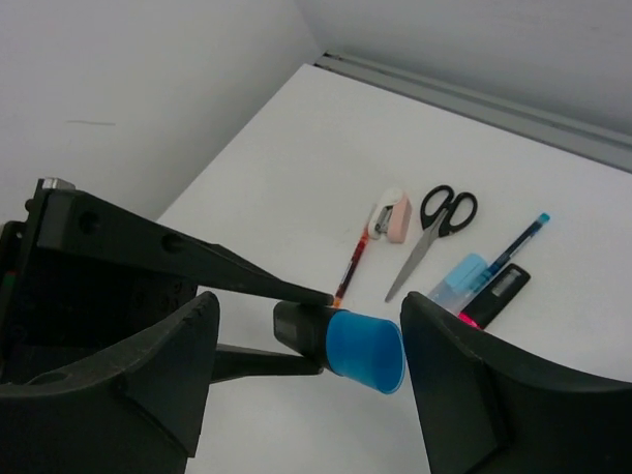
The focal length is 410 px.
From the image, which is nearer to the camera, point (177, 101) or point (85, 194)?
point (85, 194)

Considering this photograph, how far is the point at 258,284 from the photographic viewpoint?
0.18 metres

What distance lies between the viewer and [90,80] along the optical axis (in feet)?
2.15

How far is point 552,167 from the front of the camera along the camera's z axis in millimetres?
442

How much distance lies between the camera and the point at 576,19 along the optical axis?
406 millimetres

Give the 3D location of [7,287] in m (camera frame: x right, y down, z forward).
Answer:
(-0.106, 0.017, 0.138)

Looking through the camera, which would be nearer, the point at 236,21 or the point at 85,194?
the point at 85,194

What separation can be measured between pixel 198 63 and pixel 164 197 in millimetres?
269

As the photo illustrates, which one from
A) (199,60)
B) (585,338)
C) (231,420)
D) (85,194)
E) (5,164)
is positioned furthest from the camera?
(199,60)

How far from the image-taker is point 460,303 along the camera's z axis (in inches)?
16.36

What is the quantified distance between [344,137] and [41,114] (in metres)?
0.48

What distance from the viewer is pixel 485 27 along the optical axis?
495 mm

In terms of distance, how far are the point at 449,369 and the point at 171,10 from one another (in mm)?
760

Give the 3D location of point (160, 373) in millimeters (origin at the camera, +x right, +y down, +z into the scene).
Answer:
(-35, 31, 91)

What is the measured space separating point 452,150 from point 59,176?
25.29 inches

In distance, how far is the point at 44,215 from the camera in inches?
5.55

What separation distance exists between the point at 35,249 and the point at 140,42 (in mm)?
652

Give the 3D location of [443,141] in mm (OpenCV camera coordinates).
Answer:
(165, -124, 528)

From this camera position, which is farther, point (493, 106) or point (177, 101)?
point (177, 101)

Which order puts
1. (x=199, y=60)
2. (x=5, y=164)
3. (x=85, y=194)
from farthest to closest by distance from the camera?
(x=199, y=60)
(x=5, y=164)
(x=85, y=194)

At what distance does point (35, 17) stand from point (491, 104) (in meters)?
0.65

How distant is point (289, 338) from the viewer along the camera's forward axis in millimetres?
198

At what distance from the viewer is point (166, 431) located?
9.4 cm
